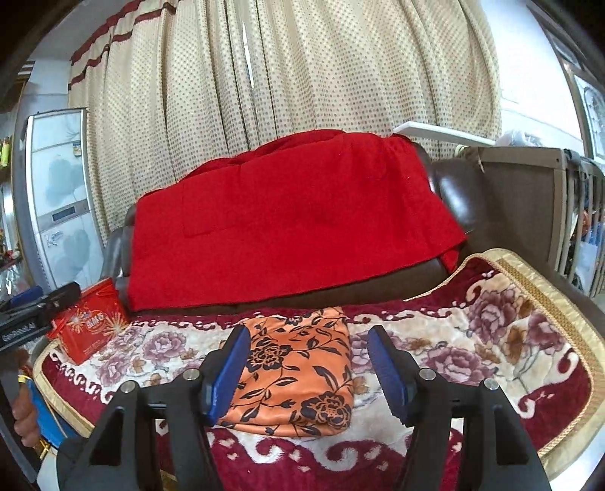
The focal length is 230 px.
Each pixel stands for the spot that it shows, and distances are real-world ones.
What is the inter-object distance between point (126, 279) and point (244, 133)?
84.2 centimetres

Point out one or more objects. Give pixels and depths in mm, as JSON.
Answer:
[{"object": "orange garment", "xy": [298, 373], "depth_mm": 308}, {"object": "floral plush blanket", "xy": [472, 340], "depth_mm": 366}]

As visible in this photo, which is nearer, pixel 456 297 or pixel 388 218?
pixel 456 297

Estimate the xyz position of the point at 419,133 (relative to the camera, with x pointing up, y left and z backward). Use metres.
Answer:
(0.482, -0.412, -0.683)

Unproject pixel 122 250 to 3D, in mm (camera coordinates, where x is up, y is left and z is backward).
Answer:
(66, 916, -890)

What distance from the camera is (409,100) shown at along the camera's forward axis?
701 mm

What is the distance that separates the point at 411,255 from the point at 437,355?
1.020 ft

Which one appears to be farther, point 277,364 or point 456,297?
point 456,297

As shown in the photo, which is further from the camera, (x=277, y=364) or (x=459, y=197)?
(x=459, y=197)

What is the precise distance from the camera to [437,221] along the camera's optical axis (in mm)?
584

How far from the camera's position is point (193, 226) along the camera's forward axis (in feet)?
2.57

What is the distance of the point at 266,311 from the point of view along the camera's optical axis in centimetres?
62.2

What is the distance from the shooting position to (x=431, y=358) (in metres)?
0.35

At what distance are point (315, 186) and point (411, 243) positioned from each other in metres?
0.33

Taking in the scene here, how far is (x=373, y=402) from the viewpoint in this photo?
297 mm

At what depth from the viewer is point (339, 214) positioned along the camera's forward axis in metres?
0.67

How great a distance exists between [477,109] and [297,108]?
82.6cm

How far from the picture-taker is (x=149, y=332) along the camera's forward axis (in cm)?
58.5
